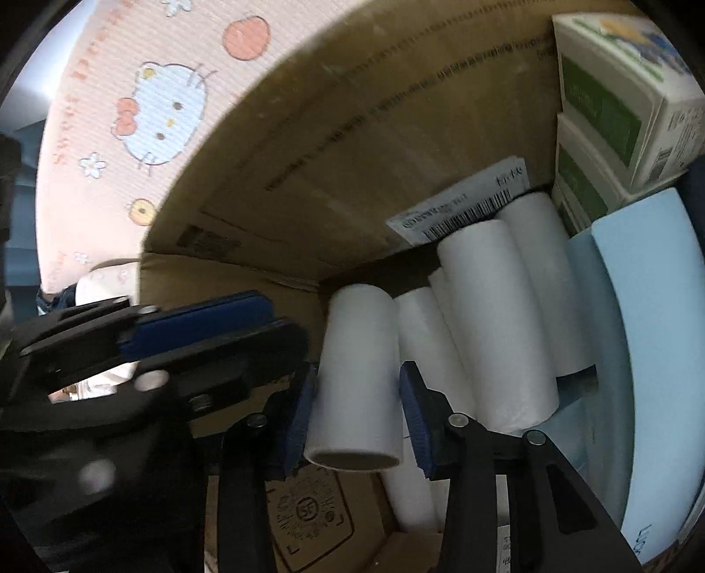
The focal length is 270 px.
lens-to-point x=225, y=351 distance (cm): 7
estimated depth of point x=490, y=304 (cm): 12
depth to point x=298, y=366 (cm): 9
